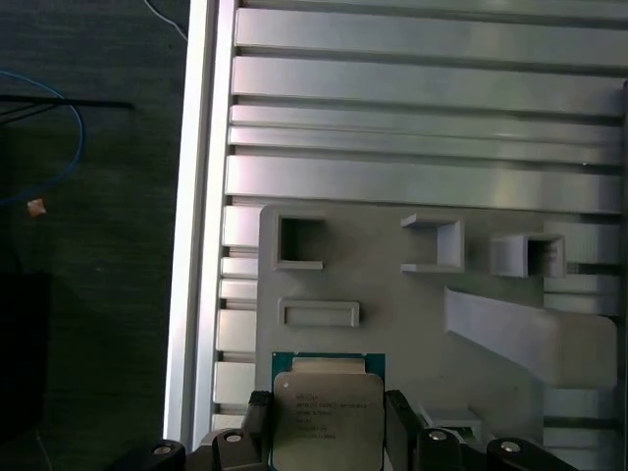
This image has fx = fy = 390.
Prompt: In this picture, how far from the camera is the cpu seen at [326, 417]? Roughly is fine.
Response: ~0.14 metres

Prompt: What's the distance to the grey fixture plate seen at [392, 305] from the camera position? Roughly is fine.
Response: ~0.29 metres

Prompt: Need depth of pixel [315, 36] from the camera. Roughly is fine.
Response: ~0.31 metres

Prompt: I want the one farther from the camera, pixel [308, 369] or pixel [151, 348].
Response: Pixel [151, 348]

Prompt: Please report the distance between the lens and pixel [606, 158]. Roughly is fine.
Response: ~0.30 metres

